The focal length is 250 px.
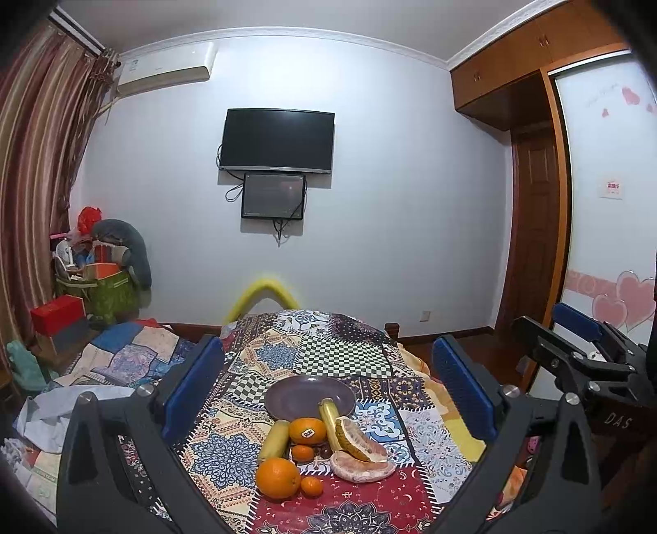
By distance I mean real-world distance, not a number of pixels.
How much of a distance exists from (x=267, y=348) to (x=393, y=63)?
86.19 inches

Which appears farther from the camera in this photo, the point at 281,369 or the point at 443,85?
the point at 443,85

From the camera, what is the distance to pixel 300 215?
156.9 centimetres

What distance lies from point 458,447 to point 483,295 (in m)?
2.107

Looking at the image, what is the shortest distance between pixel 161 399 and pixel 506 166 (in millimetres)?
2720

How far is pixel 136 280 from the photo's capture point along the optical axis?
137.7cm

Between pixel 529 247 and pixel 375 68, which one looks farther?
pixel 529 247

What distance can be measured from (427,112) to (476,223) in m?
1.017

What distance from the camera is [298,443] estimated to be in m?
0.339

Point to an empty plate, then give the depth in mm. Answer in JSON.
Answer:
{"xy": [309, 397], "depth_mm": 510}

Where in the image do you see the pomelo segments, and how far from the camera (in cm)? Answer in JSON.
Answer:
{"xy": [361, 456], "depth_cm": 31.3}

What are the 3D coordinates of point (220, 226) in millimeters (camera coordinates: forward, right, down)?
(1554, -723, -258)

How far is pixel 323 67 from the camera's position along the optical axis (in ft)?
4.796

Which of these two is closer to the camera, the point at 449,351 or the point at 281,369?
the point at 449,351

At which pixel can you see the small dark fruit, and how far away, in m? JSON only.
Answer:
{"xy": [327, 451], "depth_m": 0.340}

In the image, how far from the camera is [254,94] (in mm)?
1423

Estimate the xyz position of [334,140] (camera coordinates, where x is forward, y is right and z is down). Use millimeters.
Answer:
(1586, 39, -855)

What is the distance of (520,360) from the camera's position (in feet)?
4.628

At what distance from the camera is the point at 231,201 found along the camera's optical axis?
1541 millimetres

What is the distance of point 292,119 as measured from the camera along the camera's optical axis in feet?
4.730
